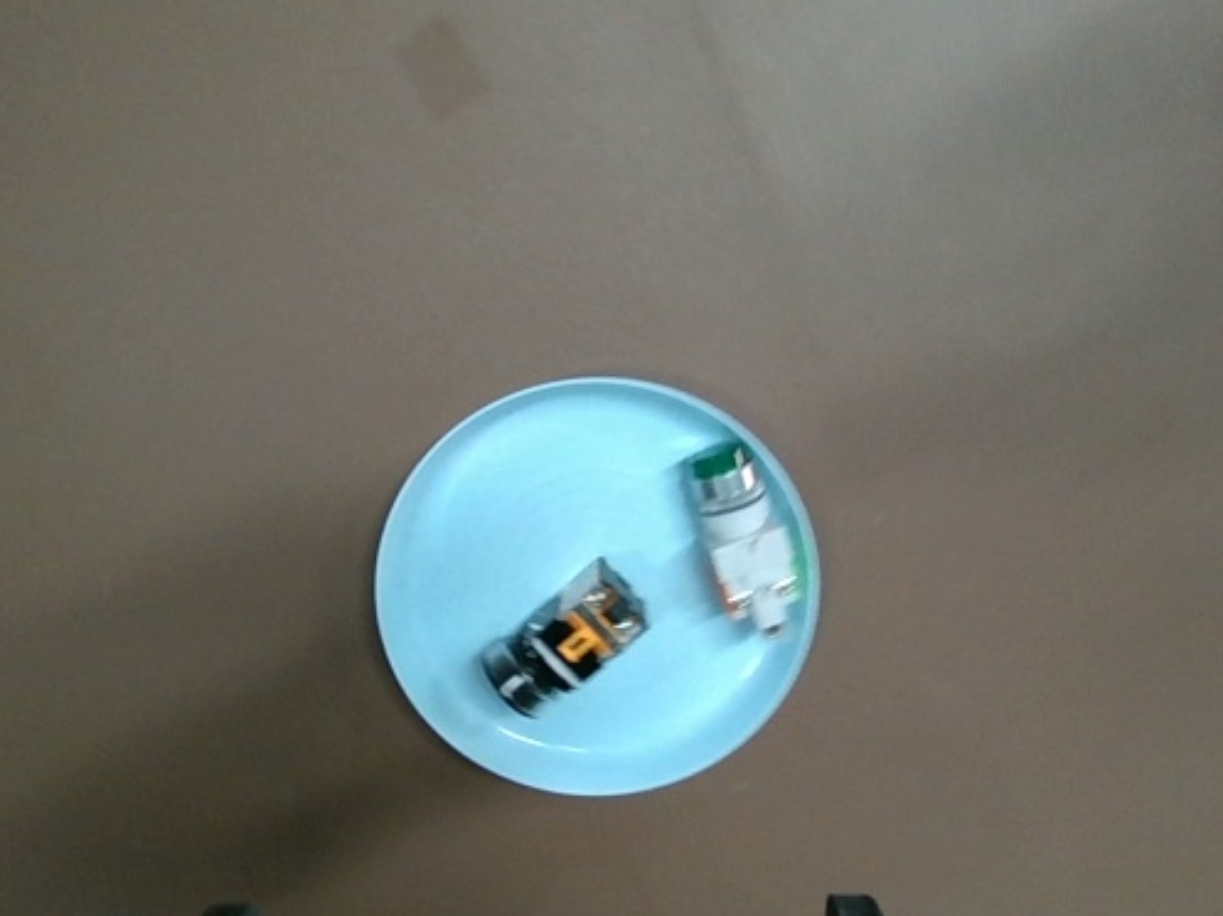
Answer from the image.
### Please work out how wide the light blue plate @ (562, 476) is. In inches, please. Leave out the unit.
7.3

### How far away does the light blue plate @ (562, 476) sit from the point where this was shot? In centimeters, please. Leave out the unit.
39.9

